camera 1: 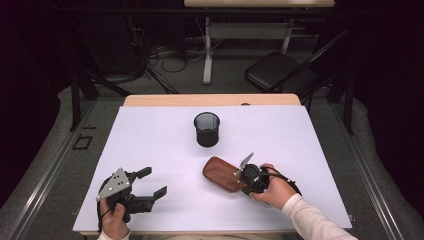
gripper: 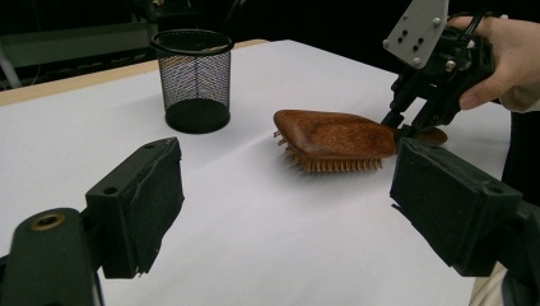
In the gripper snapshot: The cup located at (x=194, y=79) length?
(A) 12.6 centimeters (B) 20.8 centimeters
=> (A) 12.6 centimeters
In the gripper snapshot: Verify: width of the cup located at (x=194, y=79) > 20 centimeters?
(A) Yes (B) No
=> (B) No
